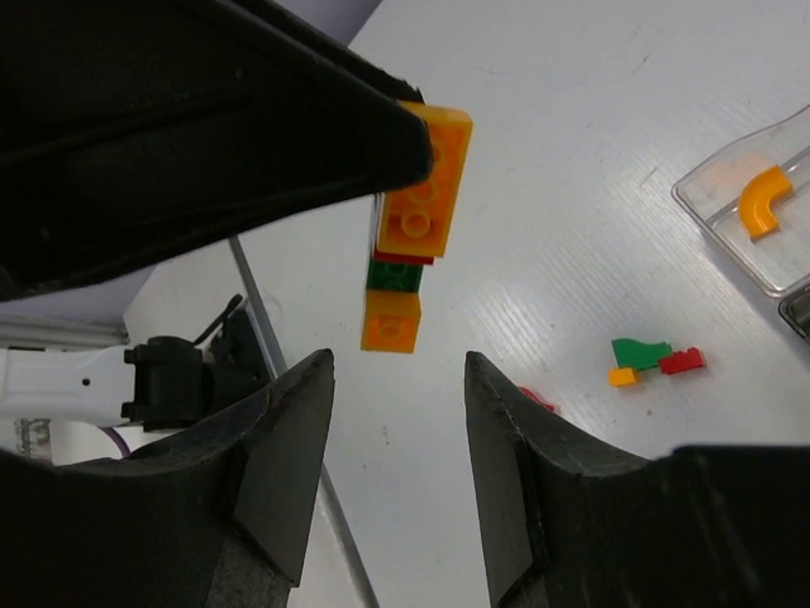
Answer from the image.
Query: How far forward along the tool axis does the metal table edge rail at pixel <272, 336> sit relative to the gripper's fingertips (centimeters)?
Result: 24.9cm
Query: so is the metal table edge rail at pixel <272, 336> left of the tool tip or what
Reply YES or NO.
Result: YES
